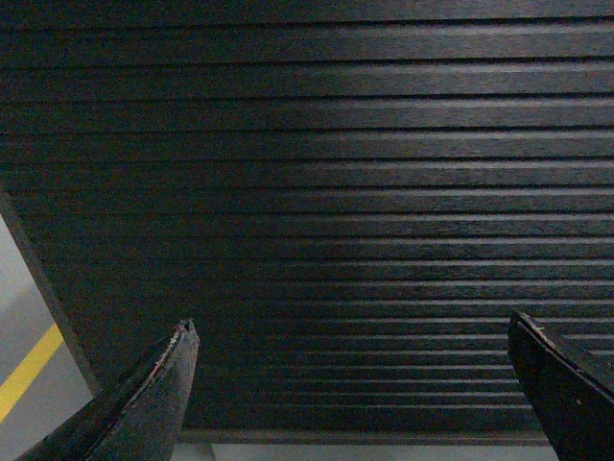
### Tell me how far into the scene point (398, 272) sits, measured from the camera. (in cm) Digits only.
33.5

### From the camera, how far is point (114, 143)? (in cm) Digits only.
28.4

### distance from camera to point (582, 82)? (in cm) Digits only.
25.9

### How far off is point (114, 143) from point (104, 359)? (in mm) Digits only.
231

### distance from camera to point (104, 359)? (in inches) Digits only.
15.4

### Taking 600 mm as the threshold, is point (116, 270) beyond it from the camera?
no

